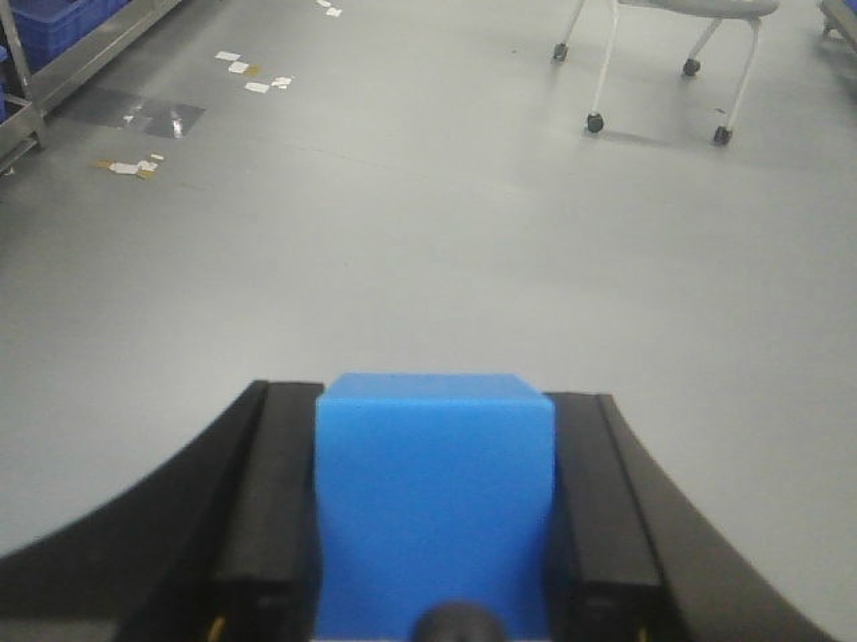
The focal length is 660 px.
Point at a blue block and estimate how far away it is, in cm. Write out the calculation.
Location: (437, 503)
Opposite edges: (318, 507), (552, 507)
Size in pixels = 552 - 318 = 234 px
Physical size ≈ 3.6 cm
Depth = focal length * physical size / size in pixels = 660 * 3.6 / 234 = 10.2 cm
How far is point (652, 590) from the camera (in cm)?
7.9
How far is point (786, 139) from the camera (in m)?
2.14
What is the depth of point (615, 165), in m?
1.94
